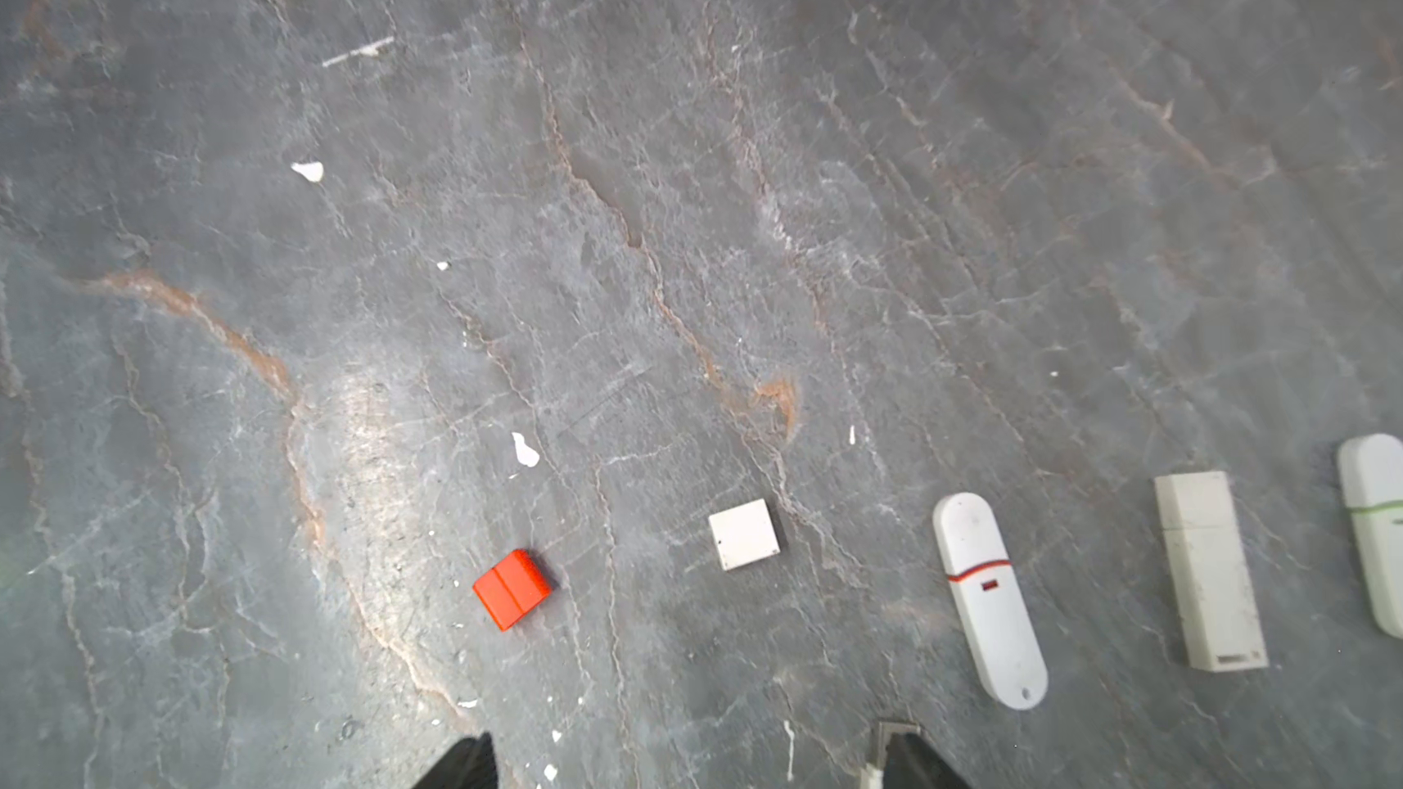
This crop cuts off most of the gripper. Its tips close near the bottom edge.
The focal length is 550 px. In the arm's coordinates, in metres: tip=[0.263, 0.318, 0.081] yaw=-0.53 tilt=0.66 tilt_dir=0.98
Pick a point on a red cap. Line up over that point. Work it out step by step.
Red cap: at (512, 589)
Going straight down, the gripper lands at: (681, 677)
Error right in the picture ≈ -0.050 m
Error up in the picture ≈ 0.024 m
Picture right, in the arm's axes = (cos(yaw), sin(yaw)) = (cos(-0.53), sin(-0.53)) = (0.863, -0.506)
Picture up, in the arm's axes = (-sin(yaw), cos(yaw)) = (0.506, 0.863)
Move = error right × picture right + error up × picture up = -0.050 × (0.863, -0.506) + 0.024 × (0.506, 0.863) = (-0.031, 0.046) m
Target = tip + move = (0.263, 0.318) + (-0.031, 0.046) = (0.232, 0.364) m
Length of the move = √((-0.031)² + 0.046²) = 0.055 m
Lined up before the move (within 0.02 m)? 0.055 ≥ 0.02, so no
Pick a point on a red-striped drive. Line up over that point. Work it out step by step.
Red-striped drive: at (990, 601)
Going straight down, the gripper lands at: (681, 677)
Error right in the picture ≈ 0.091 m
Error up in the picture ≈ 0.022 m
Picture right, in the arm's axes = (cos(yaw), sin(yaw)) = (cos(-0.53), sin(-0.53)) = (0.863, -0.506)
Picture up, in the arm's axes = (-sin(yaw), cos(yaw)) = (0.506, 0.863)
Move = error right × picture right + error up × picture up = 0.091 × (0.863, -0.506) + 0.022 × (0.506, 0.863) = (0.090, -0.027) m
Target = tip + move = (0.263, 0.318) + (0.090, -0.027) = (0.353, 0.291) m
Length of the move = √(0.090² + (-0.027)²) = 0.094 m
Lined up before the move (within 0.02 m)? 0.094 ≥ 0.02, so no
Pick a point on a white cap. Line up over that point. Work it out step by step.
White cap: at (745, 535)
Going straight down, the gripper lands at: (681, 677)
Error right in the picture ≈ 0.018 m
Error up in the picture ≈ 0.040 m
Picture right, in the arm's axes = (cos(yaw), sin(yaw)) = (cos(-0.53), sin(-0.53)) = (0.863, -0.506)
Picture up, in the arm's axes = (-sin(yaw), cos(yaw)) = (0.506, 0.863)
Move = error right × picture right + error up × picture up = 0.018 × (0.863, -0.506) + 0.040 × (0.506, 0.863) = (0.036, 0.025) m
Target = tip + move = (0.263, 0.318) + (0.036, 0.025) = (0.299, 0.343) m
Length of the move = √(0.036² + 0.025²) = 0.044 m
Lined up before the move (within 0.02 m)? 0.044 ≥ 0.02, so no
